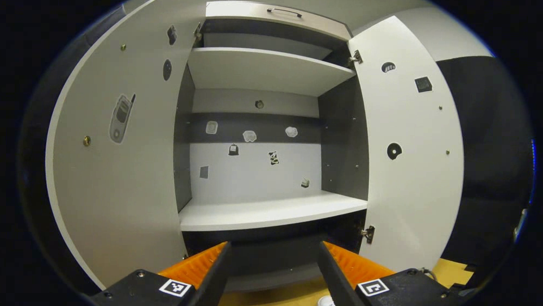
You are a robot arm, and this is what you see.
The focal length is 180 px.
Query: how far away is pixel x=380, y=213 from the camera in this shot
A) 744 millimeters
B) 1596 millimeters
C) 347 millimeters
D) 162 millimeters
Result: C
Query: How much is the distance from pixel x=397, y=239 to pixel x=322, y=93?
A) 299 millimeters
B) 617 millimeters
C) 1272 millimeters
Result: B
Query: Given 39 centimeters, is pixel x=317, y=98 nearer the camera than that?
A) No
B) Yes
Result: A
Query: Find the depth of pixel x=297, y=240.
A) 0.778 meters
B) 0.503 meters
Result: B
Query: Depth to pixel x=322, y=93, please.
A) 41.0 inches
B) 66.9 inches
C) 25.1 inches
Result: C
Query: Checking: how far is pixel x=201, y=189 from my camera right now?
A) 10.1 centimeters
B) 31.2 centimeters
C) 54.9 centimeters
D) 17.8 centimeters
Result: C
